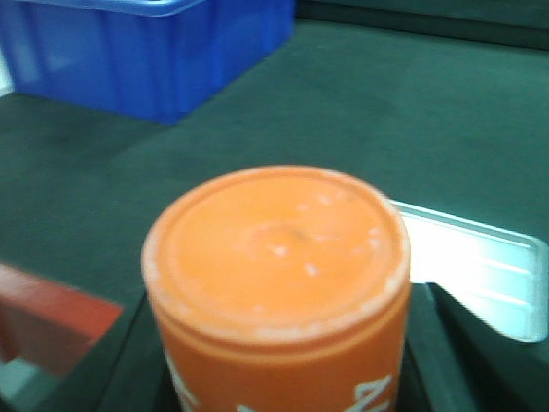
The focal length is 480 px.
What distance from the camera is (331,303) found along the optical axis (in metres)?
0.071

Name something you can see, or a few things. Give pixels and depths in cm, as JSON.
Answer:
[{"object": "orange capacitor", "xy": [277, 288], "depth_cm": 7.3}, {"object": "dark conveyor belt", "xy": [379, 122], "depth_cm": 69.8}, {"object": "shallow silver tray", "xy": [475, 269], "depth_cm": 45.2}]

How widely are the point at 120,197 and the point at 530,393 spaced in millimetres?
530

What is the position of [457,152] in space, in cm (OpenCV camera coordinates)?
(24.0, -7.0, 62.7)

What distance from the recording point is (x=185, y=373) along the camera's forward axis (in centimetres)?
7.6

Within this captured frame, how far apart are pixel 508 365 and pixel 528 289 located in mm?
408

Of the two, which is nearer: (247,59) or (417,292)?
(417,292)

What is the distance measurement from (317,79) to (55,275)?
541 millimetres

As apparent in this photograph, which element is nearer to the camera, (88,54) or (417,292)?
(417,292)

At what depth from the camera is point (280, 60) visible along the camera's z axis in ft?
2.903

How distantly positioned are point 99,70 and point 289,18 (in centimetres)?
42.4

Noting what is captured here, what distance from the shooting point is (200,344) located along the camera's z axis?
0.070 m

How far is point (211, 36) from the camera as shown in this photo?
0.698 meters

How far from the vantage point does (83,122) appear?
2.265 ft

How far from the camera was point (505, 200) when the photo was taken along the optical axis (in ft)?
1.780

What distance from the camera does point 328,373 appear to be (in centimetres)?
7.2

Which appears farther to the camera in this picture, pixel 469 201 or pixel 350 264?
pixel 469 201

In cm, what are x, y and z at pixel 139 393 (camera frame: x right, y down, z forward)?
(-2.1, 2.9, 7.7)
